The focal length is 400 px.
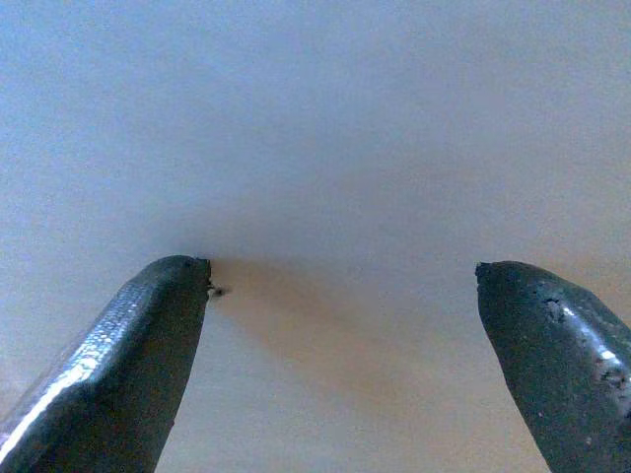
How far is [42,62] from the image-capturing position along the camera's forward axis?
0.262ft

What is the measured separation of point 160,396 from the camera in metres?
0.07

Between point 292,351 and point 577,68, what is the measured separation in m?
0.10

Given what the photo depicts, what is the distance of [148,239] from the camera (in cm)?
9.3

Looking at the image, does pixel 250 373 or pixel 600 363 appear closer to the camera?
pixel 600 363

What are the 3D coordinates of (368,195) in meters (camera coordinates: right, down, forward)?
(0.012, -0.009, 0.093)

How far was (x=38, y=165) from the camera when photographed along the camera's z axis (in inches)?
3.40

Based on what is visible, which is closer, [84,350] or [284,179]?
[84,350]

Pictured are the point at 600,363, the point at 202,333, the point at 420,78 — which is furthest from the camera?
the point at 202,333

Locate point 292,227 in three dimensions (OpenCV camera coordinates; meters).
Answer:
(-0.006, -0.002, 0.095)

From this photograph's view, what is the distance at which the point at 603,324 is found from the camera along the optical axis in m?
0.06

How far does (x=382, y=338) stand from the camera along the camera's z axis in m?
0.11

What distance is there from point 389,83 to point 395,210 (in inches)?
1.13

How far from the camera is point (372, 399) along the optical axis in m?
0.12

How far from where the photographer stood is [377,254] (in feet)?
0.33

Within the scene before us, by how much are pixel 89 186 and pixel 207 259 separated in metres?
0.03

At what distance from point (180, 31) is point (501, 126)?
71 millimetres

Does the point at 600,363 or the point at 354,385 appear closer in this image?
the point at 600,363

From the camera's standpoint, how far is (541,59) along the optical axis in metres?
0.08

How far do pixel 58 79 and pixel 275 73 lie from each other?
45 mm

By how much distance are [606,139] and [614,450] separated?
67 mm

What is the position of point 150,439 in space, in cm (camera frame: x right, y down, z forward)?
(-2.8, 3.5, 6.8)

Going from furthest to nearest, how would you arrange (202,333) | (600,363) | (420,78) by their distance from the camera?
(202,333) → (420,78) → (600,363)
